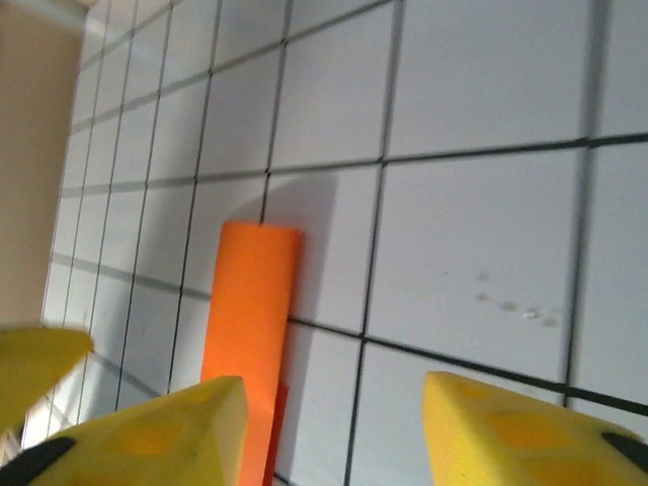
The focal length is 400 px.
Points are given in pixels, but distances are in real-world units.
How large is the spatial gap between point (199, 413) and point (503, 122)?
17.8 cm

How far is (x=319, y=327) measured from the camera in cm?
24.5

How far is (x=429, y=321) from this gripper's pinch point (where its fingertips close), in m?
0.117

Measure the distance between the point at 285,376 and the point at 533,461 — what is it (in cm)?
21.7

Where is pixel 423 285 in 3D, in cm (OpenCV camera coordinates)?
(5.1, 1.9, 20.2)

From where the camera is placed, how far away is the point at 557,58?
0.564 ft

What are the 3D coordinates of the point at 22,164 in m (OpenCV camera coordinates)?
(-0.494, -0.136, 0.650)

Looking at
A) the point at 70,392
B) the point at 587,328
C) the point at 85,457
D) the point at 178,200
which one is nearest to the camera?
the point at 85,457

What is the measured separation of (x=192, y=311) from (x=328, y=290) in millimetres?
153

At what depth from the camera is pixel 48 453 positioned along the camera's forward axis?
0.200ft

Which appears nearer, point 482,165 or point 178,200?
point 482,165

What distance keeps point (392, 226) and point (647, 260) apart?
0.363ft

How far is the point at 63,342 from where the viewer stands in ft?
0.781

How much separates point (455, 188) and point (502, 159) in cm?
2.5

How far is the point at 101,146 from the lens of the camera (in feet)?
1.733

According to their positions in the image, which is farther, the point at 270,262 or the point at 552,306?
the point at 270,262

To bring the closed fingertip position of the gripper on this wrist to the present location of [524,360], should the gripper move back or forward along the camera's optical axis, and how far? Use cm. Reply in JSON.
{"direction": "forward", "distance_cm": 7.5}

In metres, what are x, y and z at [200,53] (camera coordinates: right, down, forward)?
(-0.117, -0.185, 0.378)

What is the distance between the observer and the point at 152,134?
430 millimetres

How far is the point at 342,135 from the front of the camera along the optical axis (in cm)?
24.9

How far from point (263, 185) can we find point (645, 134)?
220 mm

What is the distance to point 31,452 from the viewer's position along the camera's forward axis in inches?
2.44

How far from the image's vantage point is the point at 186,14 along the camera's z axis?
0.407 metres

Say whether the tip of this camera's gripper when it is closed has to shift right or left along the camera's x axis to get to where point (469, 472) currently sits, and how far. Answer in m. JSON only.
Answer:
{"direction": "right", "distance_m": 0.022}

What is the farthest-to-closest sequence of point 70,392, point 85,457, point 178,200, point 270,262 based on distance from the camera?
point 70,392 → point 178,200 → point 270,262 → point 85,457

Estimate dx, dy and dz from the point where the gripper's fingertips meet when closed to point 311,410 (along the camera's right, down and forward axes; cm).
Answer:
(-1.0, 6.5, 14.9)

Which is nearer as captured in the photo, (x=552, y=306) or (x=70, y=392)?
(x=552, y=306)
